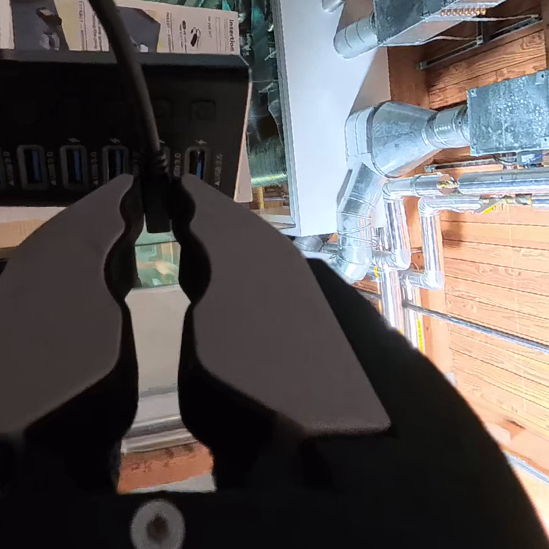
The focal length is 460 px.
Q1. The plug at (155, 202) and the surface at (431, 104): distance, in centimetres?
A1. About 366.9 cm

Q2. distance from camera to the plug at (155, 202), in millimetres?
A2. About 130 mm

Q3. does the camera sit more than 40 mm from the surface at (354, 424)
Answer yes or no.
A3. Yes

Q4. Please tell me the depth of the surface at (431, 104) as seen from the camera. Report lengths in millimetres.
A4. About 3424 mm

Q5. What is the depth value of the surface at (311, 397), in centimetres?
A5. About 7.5 cm

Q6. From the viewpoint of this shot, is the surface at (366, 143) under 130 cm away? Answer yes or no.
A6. No

